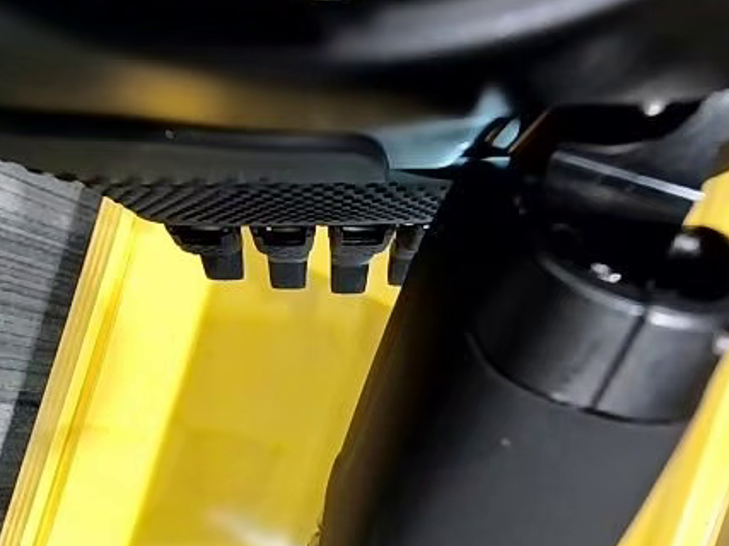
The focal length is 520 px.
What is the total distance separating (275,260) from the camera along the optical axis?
182 mm

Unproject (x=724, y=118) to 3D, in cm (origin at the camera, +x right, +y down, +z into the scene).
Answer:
(3.6, -1.5, 5.6)

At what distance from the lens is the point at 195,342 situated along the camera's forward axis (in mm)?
447

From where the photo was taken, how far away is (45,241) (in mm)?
541

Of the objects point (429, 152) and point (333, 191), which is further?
point (333, 191)

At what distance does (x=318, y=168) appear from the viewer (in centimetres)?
6.6

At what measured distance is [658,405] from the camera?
0.058m

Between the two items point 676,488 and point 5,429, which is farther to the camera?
point 5,429

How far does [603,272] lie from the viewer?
0.055 meters

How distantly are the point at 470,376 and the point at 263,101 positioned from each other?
37 mm

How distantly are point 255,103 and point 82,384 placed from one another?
40.9cm

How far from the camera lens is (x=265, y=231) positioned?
0.162 meters

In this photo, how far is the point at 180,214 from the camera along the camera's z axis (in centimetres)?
10.2

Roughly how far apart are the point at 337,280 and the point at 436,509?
12.8cm

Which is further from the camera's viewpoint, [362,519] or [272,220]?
[272,220]

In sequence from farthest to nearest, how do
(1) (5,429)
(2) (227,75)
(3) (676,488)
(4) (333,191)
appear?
(1) (5,429), (3) (676,488), (4) (333,191), (2) (227,75)

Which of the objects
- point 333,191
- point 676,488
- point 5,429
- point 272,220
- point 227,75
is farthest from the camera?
point 5,429

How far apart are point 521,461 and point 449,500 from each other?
0.034ft

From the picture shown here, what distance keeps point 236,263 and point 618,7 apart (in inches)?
5.02

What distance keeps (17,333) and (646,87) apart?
62.9 cm

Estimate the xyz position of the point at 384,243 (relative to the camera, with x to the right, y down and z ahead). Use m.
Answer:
(0.006, -0.008, 0.154)

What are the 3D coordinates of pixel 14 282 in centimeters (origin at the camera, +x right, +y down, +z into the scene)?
(-37.2, 1.0, 52.4)

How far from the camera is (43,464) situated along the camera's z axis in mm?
375
